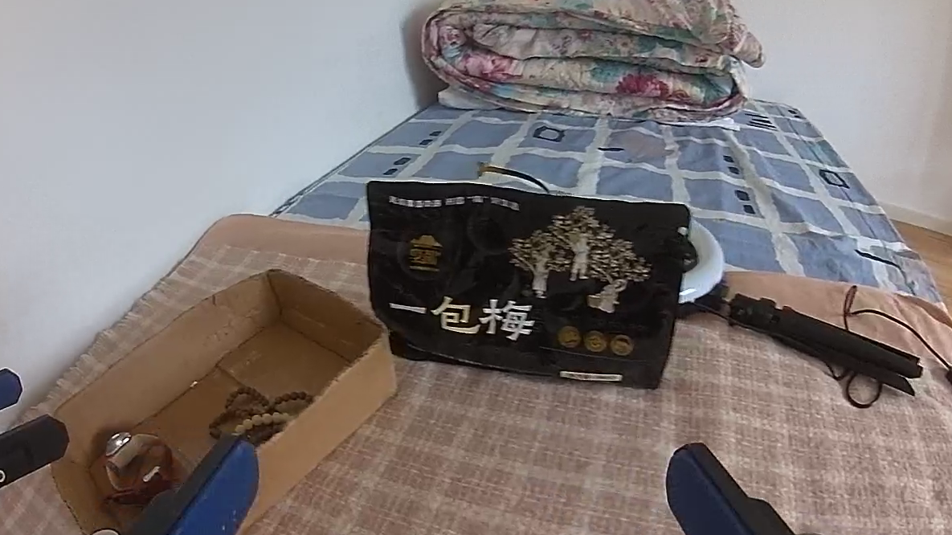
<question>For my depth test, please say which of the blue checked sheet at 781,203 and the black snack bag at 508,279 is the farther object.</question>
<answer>The blue checked sheet</answer>
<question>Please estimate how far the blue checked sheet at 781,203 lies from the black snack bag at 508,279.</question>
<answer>560 millimetres</answer>
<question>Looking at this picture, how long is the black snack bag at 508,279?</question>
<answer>233 millimetres</answer>
